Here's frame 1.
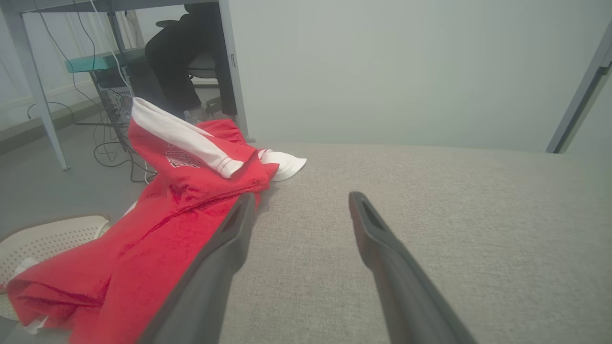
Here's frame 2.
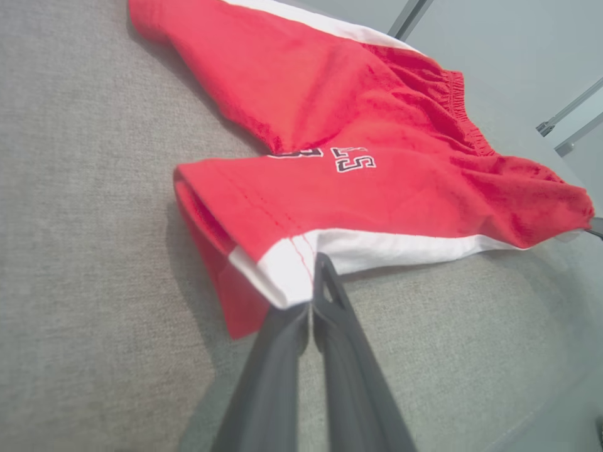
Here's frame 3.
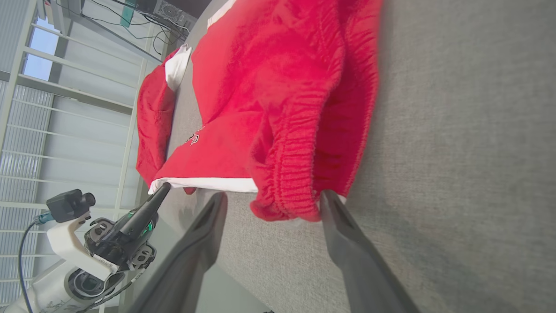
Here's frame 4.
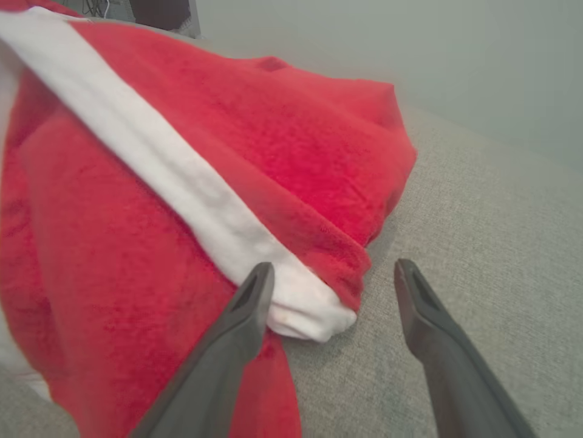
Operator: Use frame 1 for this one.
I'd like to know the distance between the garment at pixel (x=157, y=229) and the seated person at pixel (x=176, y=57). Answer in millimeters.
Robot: 1118 mm.
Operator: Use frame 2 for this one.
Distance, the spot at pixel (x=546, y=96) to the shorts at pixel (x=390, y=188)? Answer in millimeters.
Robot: 1334 mm.
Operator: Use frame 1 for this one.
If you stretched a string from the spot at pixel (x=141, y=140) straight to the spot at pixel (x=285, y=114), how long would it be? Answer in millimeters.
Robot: 556 mm.
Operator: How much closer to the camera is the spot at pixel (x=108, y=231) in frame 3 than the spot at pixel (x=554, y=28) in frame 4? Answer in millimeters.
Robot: 129 mm.
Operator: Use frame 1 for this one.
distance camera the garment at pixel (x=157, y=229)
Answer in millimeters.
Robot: 212 mm.
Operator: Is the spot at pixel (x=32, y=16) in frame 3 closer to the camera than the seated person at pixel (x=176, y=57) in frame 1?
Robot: No.
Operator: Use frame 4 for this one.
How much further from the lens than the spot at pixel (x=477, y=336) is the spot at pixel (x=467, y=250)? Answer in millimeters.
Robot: 40 mm.
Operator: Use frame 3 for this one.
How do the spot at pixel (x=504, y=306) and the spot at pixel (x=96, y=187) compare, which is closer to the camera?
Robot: The spot at pixel (x=504, y=306).
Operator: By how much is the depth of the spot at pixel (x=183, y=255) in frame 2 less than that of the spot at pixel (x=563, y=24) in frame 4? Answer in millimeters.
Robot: 264 mm.
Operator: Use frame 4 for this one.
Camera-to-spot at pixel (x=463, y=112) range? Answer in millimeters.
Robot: 534 mm.
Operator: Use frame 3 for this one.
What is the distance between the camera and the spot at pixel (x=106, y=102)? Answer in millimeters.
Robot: 1568 mm.
